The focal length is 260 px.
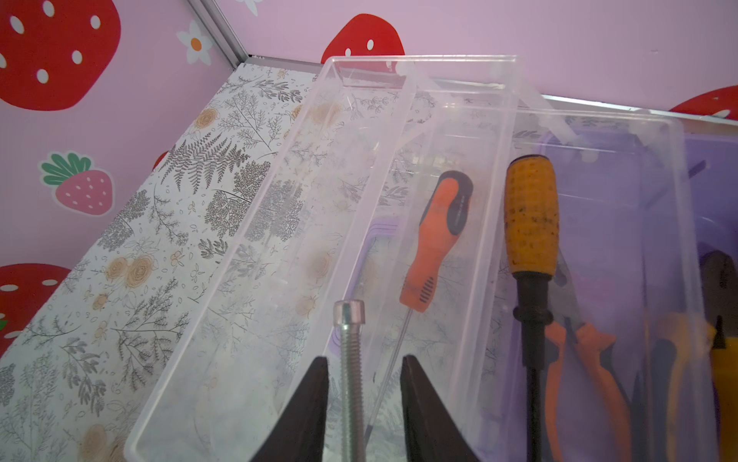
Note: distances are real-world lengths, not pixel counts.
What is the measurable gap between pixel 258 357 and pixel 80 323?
0.827ft

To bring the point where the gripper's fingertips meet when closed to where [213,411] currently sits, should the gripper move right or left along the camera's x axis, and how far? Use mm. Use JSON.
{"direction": "left", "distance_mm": 135}

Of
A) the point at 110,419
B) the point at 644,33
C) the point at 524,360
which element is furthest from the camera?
the point at 110,419

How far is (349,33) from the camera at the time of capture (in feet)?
1.202

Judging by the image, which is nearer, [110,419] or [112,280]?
[110,419]

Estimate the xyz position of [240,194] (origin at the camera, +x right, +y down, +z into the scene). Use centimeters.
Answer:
(-16.3, -3.8, 33.7)

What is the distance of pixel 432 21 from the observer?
11.88 inches

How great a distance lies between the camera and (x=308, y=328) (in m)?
0.243

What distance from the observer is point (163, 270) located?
12.38 inches

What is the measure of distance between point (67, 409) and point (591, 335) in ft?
1.592

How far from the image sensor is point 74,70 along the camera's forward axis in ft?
1.128

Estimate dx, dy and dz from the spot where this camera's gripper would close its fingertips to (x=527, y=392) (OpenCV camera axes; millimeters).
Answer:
(78, 23, 27)

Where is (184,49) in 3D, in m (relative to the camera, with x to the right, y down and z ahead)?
(-0.311, -0.283, 0.444)

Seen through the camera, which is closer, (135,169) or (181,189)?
(181,189)

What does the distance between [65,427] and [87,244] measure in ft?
0.860

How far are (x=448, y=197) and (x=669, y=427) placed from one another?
0.531 ft

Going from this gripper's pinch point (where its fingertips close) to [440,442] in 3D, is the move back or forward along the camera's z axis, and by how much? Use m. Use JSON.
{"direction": "back", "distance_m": 0.035}

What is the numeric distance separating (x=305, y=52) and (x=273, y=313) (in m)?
0.392

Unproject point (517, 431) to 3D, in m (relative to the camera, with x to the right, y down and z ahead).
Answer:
(0.104, 0.132, 0.176)

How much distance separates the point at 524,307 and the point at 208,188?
38.0cm

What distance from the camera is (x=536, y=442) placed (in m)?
0.114

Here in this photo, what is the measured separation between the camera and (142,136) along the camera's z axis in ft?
1.411

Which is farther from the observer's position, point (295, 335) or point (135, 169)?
point (135, 169)

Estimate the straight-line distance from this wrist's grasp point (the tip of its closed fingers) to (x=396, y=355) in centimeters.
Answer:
13.4

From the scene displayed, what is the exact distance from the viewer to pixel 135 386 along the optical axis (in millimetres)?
262

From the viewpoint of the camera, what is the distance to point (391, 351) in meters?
0.218

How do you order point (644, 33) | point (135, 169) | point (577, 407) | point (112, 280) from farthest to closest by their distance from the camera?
point (135, 169), point (112, 280), point (644, 33), point (577, 407)
